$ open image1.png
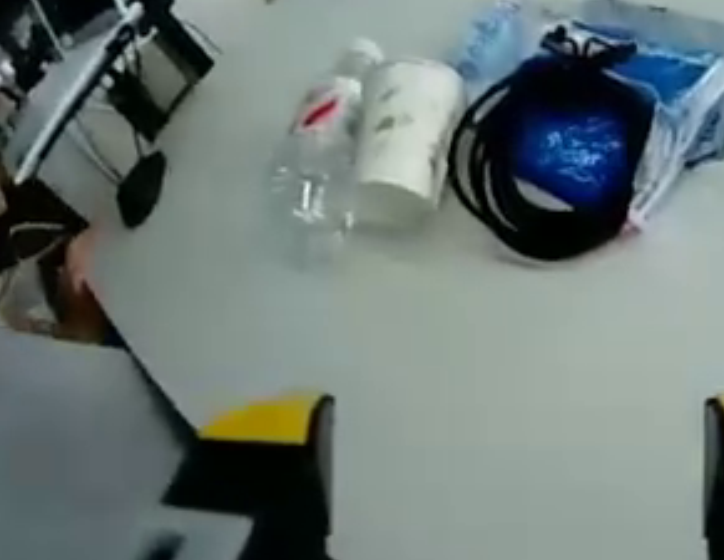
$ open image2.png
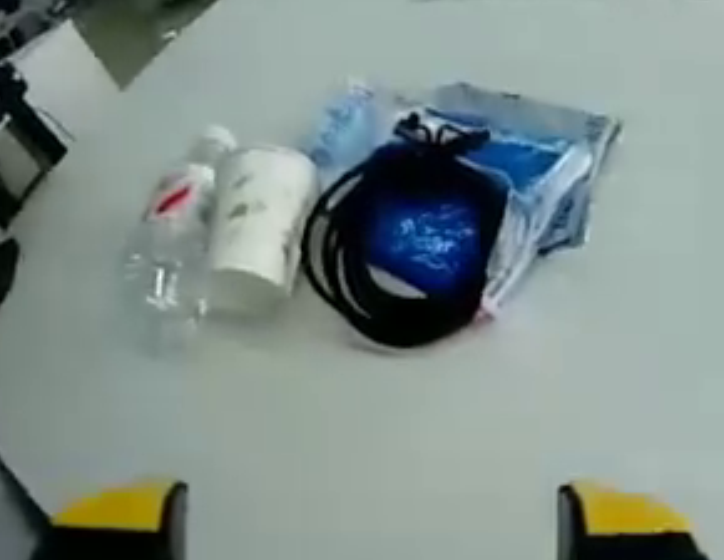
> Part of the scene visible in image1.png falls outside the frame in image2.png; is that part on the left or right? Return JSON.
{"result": "left"}
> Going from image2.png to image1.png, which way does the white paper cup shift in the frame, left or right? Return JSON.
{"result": "right"}
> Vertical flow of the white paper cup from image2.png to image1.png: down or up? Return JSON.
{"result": "up"}
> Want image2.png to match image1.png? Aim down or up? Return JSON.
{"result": "down"}
